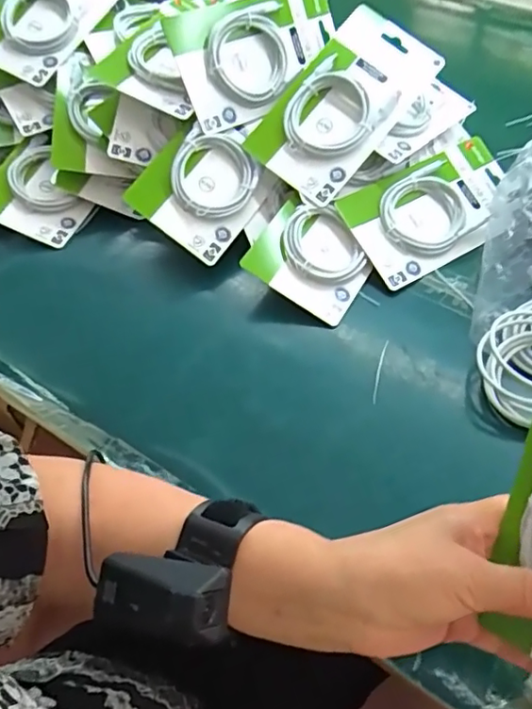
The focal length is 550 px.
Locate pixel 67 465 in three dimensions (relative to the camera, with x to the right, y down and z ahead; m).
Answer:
(-0.121, 0.068, 0.340)

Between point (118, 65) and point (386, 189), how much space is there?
0.29 metres

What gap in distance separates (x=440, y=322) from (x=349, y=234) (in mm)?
118

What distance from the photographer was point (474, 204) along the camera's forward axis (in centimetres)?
54.5

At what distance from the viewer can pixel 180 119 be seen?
1.738 ft

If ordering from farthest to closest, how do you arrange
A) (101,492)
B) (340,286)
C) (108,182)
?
1. (108,182)
2. (340,286)
3. (101,492)

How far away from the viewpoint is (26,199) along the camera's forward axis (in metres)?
0.57

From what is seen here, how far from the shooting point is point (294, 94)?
21.06 inches

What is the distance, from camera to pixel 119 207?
579 mm

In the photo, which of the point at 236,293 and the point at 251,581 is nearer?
the point at 251,581

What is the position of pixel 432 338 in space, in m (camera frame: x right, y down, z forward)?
(0.143, -0.013, 0.471)

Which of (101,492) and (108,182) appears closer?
(101,492)

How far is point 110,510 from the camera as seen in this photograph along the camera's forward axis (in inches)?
12.16

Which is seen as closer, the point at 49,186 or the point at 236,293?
the point at 236,293

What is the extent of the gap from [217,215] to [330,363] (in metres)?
0.18

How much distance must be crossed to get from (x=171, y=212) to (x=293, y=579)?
35.7cm

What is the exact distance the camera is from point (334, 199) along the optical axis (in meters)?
0.52

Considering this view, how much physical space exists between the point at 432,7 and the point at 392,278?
0.64 metres

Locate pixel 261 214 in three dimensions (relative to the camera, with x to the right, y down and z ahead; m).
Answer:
(-0.004, -0.137, 0.546)

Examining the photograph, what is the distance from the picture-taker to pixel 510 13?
0.85 m

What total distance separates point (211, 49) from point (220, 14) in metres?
0.04

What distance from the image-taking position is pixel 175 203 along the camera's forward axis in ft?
1.69

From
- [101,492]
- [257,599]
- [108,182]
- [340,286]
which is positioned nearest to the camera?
[257,599]
